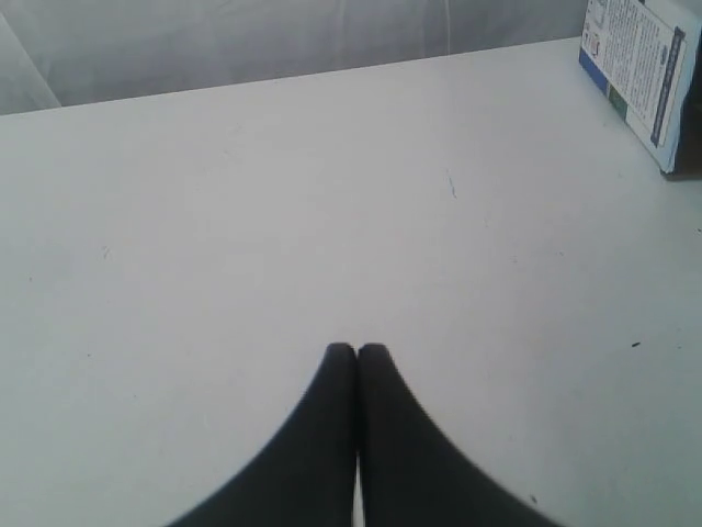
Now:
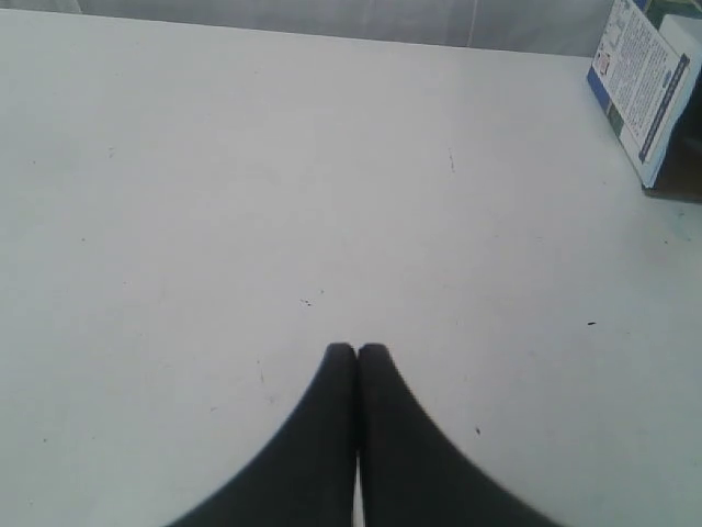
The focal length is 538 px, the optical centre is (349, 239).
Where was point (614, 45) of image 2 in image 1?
[600, 23]
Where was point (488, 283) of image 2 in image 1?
[515, 320]
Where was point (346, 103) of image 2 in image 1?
[332, 145]
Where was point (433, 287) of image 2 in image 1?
[457, 335]
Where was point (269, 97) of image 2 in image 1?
[253, 155]
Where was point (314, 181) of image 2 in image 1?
[312, 239]
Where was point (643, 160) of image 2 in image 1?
[656, 144]
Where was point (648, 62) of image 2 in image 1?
[640, 38]
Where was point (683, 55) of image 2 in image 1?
[677, 28]
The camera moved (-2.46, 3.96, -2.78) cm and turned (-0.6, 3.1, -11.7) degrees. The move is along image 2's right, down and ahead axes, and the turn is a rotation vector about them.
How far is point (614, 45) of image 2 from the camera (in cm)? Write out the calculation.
Same point in image 1: (600, 23)
Lens distortion: small
Corrected for the turn = (600, 23) rotated by (0.6, -3.1, 11.7) degrees = (604, 73)
Disparity in y = 73 - 45 = 28 px
Pixels from centre = 73 - 239 = -166 px
Depth = (focal length × move down - pixels from centre × move ahead) / disparity = (538 × 3.96 - (-166) × (-2.78)) / 28 = (2130.48 - 461.48) / 28 = 1669 / 28 = 59.6 cm
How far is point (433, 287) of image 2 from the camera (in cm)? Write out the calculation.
Same point in image 1: (457, 335)
Lens distortion: small
Corrected for the turn = (457, 335) rotated by (0.6, -3.1, 11.7) degrees = (406, 345)
Disparity in y = 345 - 287 = 58 px
Pixels from centre = 345 - 239 = 106 px
Depth = (focal length × move down - pixels from centre × move ahead) / disparity = (538 × 3.96 - 106 × (-2.78)) / 58 = (2130.48 - (-294.68)) / 58 = 2425.16 / 58 = 41.8 cm
